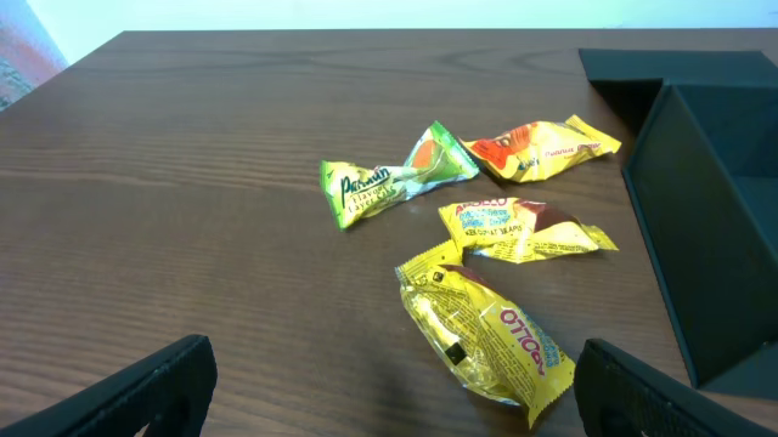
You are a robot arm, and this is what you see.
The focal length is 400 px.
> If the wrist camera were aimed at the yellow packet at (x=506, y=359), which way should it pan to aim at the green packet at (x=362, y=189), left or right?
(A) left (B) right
A
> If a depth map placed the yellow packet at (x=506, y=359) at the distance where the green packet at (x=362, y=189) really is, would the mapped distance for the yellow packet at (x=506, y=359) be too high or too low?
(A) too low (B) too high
B
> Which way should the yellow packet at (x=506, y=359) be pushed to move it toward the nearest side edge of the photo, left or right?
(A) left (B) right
B
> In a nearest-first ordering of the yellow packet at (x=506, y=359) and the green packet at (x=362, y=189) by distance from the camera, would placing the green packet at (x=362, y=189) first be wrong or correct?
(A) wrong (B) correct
A
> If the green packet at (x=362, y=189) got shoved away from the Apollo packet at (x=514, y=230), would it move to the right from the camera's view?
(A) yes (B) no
B
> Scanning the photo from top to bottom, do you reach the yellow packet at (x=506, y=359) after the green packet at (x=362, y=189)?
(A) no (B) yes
B
